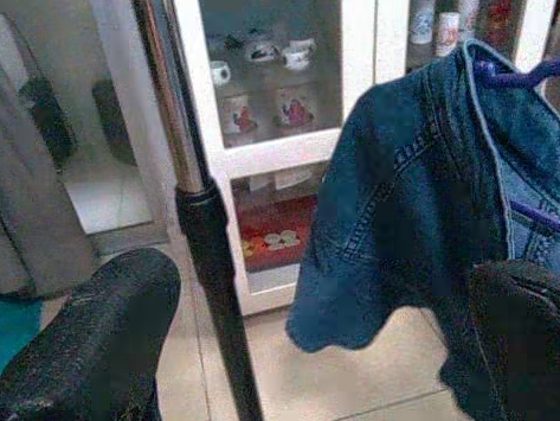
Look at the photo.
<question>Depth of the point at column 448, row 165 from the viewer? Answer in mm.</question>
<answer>The point at column 448, row 165 sits about 277 mm away.</answer>
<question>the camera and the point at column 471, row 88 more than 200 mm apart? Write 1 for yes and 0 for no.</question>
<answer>1</answer>
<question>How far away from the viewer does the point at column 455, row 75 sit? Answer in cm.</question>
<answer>Close to 26.5 cm.</answer>
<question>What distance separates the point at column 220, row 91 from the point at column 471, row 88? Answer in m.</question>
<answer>roughly 0.728 m</answer>
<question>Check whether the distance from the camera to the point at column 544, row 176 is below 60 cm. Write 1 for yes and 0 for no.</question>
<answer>1</answer>
